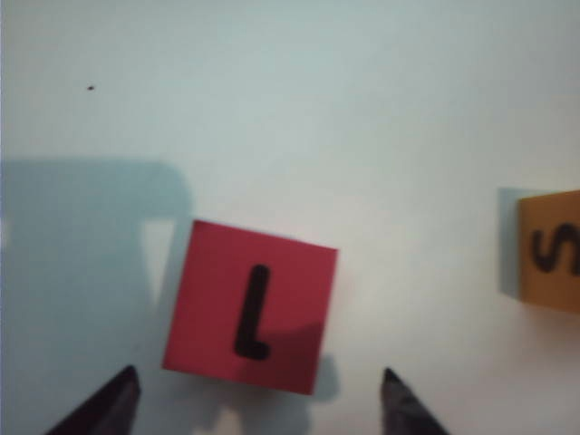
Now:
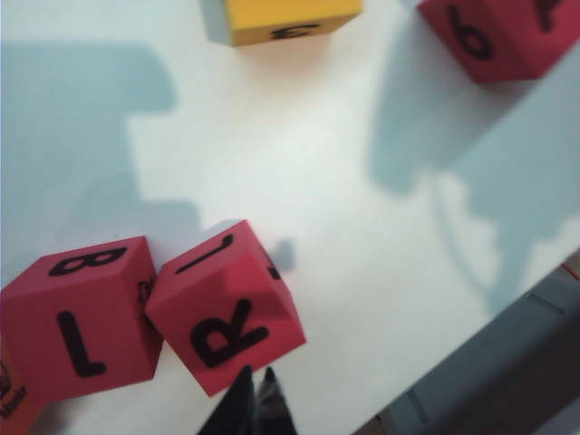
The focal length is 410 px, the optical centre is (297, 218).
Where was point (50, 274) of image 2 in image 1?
out of view
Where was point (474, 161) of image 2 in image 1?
out of view
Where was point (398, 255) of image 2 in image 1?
out of view
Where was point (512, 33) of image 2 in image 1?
out of view
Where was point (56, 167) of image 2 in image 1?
[322, 379]
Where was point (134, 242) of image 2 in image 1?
out of view
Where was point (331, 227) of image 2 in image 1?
out of view
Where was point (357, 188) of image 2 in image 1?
out of view
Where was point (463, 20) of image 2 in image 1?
out of view
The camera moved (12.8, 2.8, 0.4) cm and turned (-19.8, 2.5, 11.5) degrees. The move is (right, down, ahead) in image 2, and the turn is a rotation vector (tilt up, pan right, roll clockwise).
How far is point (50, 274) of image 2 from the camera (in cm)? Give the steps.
Same point in image 1: out of view, so can't triangulate
Estimated depth ≈ 18.1 cm
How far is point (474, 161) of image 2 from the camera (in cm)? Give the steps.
Same point in image 1: out of view, so can't triangulate
Estimated depth ≈ 23.4 cm
